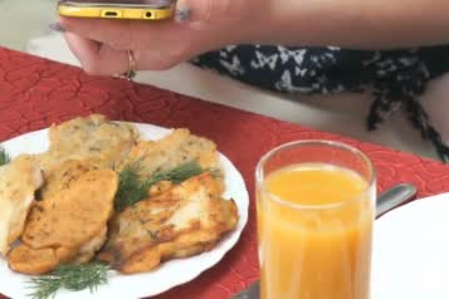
Input: real length of the fried fish fillet near <170, 225>?
Options: 20.0 cm | 9.2 cm
Output: 9.2 cm
